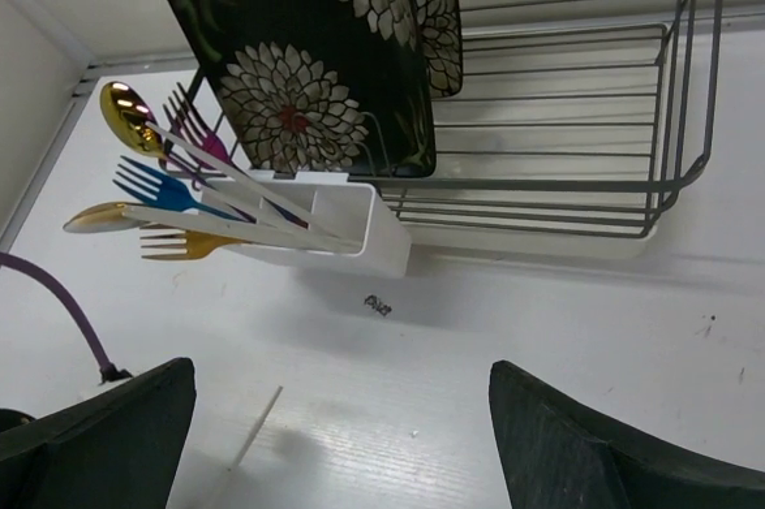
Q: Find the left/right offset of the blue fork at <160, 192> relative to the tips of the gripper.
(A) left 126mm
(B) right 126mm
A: A
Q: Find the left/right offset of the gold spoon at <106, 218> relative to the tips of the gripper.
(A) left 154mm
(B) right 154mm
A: A
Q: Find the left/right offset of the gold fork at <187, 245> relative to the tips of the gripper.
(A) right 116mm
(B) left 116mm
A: B
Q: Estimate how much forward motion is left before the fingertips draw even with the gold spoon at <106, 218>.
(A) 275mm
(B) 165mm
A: B
